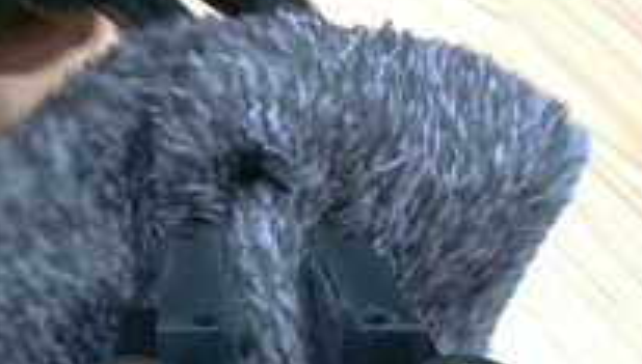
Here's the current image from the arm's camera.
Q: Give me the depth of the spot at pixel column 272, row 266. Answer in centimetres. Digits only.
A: 9.0
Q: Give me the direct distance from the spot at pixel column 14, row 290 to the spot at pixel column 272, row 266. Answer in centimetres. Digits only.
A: 3.5
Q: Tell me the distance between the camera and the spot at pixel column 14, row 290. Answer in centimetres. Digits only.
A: 8.5
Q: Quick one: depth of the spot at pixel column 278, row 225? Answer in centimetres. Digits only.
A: 9.4
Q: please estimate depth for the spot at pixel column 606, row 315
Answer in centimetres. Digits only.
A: 25.6
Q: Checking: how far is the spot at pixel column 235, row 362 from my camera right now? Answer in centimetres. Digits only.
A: 8.1
